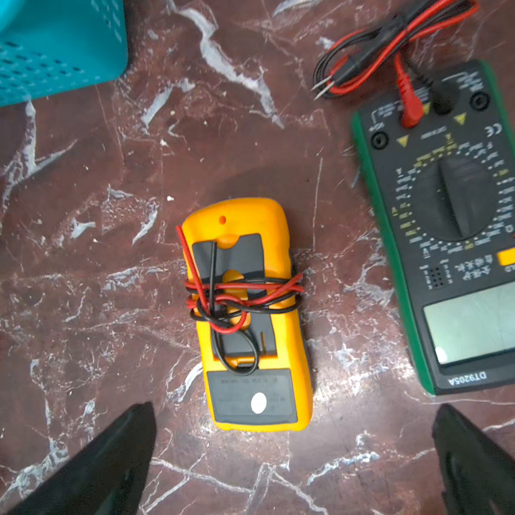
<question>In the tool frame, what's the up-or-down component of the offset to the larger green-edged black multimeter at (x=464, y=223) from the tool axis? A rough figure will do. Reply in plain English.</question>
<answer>About 3 centimeters up.</answer>
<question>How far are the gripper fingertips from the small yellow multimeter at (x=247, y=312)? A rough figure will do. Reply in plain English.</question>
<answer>The fingertips are 8 centimeters from the small yellow multimeter at (x=247, y=312).</answer>
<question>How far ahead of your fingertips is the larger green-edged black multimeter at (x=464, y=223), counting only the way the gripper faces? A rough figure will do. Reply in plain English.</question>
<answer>Something like 9 centimeters.</answer>
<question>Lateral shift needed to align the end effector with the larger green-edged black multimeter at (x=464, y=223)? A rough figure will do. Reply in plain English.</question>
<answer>10 centimeters to the right.</answer>
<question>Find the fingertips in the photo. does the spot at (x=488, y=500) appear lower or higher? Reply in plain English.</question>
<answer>In the photo, the spot at (x=488, y=500) appears lower than the fingertips.</answer>
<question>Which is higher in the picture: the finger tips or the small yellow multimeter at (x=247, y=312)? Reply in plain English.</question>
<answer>The small yellow multimeter at (x=247, y=312) is higher in the picture.</answer>
